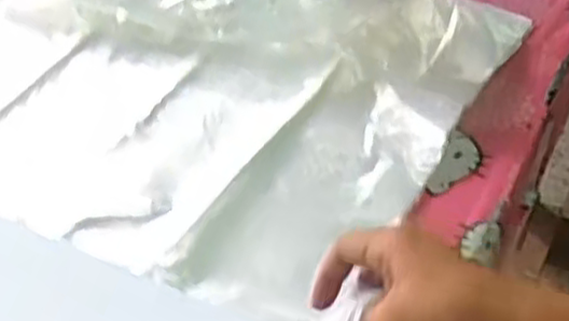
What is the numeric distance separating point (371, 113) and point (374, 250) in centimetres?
24.4

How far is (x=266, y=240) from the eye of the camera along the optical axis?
23.56 inches

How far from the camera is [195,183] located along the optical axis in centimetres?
64.7

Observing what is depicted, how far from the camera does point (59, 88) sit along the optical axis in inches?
30.33

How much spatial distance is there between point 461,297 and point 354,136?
267 mm

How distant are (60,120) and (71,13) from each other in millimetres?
149

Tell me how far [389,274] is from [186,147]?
277mm

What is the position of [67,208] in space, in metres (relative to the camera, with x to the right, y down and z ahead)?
(-0.171, 0.038, 0.646)

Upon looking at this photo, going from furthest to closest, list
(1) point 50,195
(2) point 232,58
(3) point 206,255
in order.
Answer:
(2) point 232,58 → (1) point 50,195 → (3) point 206,255

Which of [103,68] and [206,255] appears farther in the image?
[103,68]

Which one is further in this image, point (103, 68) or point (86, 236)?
point (103, 68)

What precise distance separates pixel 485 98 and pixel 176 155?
260 mm

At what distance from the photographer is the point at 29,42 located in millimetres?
825

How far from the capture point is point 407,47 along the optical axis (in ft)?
2.23

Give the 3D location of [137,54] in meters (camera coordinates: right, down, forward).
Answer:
(-0.141, -0.102, 0.783)

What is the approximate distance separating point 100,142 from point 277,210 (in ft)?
0.58

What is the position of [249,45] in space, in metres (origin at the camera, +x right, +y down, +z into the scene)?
(-0.032, -0.107, 0.753)

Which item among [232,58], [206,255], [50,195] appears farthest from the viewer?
[232,58]

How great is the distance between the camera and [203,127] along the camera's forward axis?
0.69 meters

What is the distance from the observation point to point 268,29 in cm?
75.1

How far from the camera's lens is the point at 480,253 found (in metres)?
0.57

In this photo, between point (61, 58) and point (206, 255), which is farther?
point (61, 58)

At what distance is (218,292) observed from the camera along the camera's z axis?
0.56m
